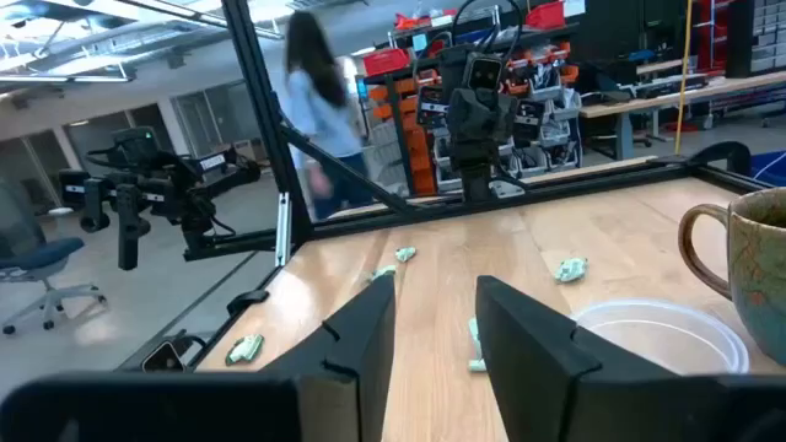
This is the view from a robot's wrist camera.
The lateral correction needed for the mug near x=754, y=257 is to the right.
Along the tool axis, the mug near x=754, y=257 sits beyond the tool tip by 0.139m.
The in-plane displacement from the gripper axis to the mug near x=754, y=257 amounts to 0.225m right and 0.055m down.
